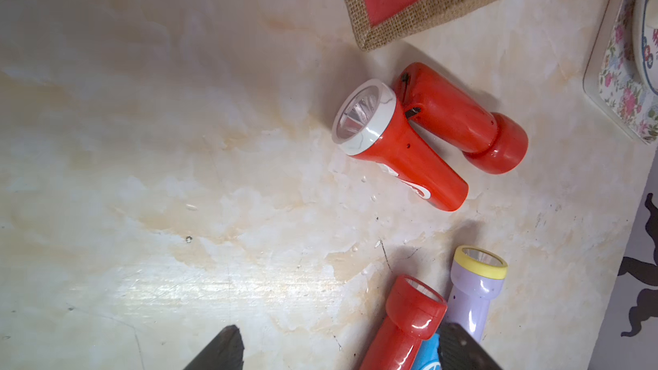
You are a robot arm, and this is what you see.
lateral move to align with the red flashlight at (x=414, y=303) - 6.0 cm to the right
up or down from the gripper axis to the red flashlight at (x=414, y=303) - down
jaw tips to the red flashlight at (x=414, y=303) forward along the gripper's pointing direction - 9.2 cm
